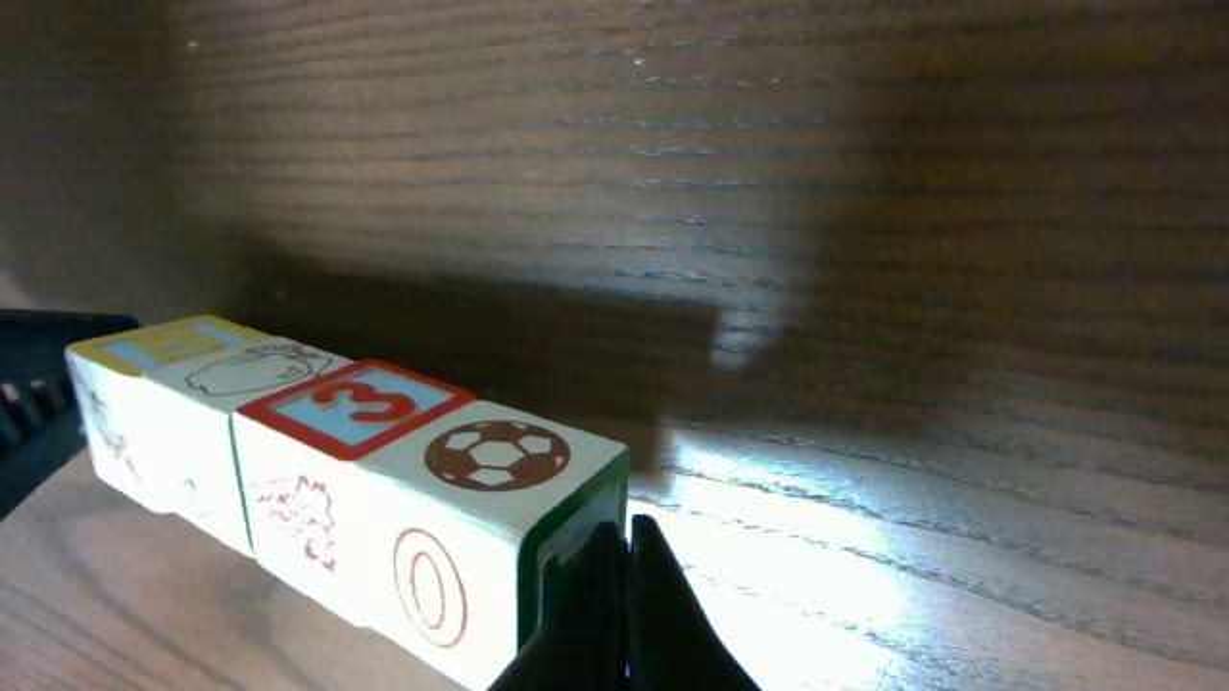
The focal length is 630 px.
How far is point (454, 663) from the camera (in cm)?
9.1
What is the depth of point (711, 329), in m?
0.109
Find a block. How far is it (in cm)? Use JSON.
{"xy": [450, 492], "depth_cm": 8.6}
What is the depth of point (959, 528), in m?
0.101
